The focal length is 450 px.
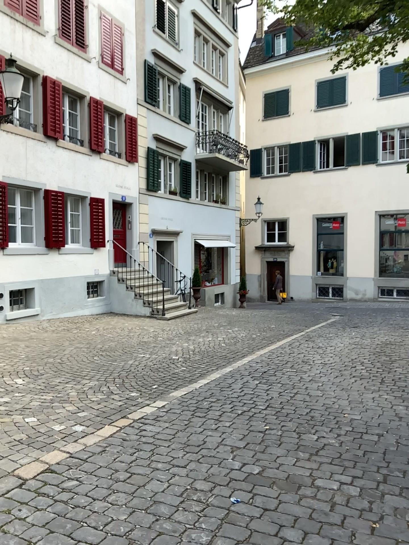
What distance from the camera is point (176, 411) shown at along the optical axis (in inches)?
168

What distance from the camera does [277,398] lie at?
4.66 m

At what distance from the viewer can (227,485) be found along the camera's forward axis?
2.84 metres

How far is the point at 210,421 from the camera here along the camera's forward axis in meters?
3.98

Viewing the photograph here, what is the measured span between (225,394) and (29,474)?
2.30 metres

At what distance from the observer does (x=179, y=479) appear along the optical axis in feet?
9.59

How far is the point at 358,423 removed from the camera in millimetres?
3936

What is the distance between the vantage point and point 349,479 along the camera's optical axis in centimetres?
293

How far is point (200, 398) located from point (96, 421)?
3.78 feet

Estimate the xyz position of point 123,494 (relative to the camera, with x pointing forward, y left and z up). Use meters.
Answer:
(2.74, 0.49, -1.35)

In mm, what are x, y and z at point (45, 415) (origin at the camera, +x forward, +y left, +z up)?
(4027, 1426, -1281)

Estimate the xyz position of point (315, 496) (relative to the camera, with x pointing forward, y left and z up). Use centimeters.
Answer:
(272, -66, -135)

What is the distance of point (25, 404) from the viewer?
14.0 ft

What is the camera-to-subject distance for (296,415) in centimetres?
415
